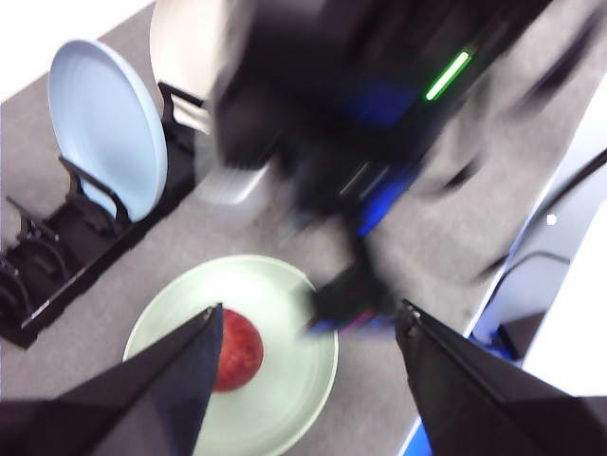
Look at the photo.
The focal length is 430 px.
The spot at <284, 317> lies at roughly 42.4 centimetres from the camera.
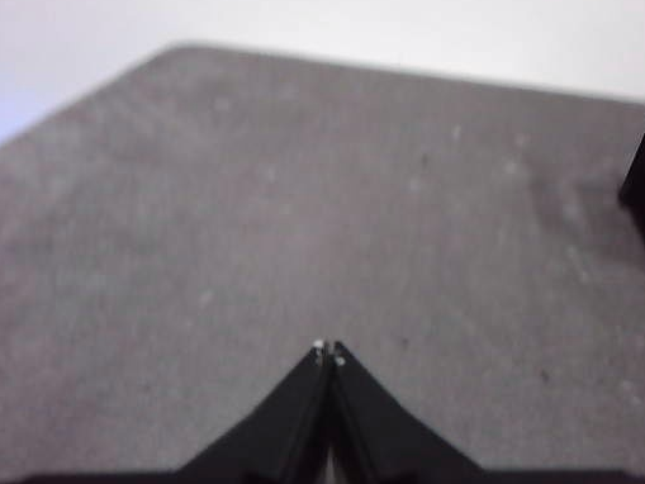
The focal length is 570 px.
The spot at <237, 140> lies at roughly 51.1 centimetres from the camera.
